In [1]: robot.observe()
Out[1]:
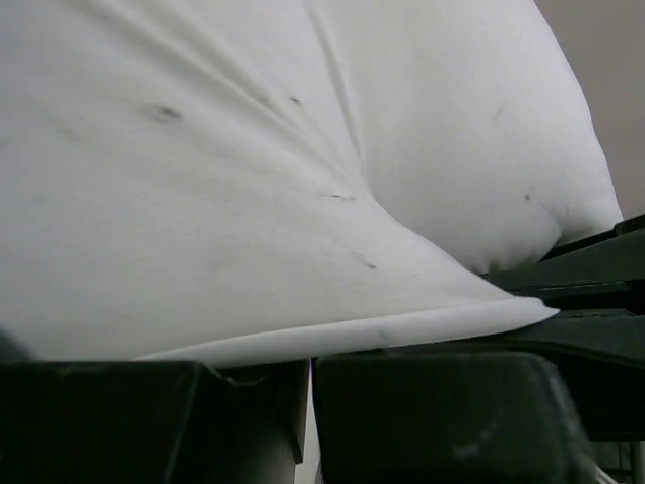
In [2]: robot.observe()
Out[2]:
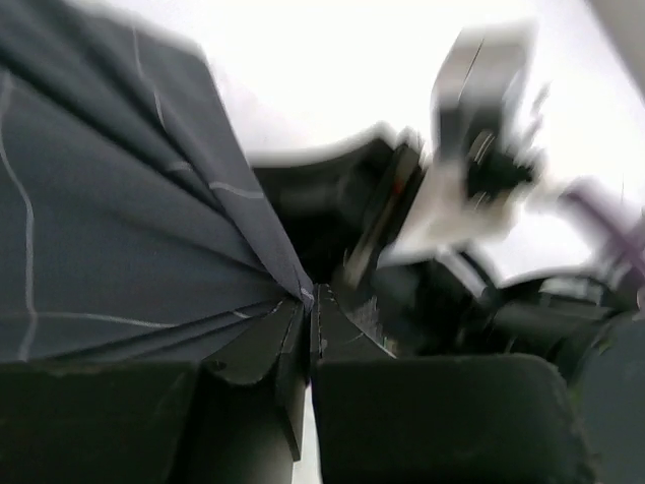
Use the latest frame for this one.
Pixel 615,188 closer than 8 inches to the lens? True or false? False
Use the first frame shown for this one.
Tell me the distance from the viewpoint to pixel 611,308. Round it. Approx. 4 inches
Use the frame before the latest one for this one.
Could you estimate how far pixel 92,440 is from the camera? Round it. Approx. 1 inch
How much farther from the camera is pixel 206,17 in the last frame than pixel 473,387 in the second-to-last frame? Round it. 15 inches
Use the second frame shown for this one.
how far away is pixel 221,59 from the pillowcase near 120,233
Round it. Approx. 12 inches
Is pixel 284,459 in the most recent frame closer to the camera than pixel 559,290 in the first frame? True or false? True
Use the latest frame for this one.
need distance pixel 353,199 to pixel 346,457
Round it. Approx. 5 inches
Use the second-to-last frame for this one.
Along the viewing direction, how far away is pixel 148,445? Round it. Approx. 1 inch
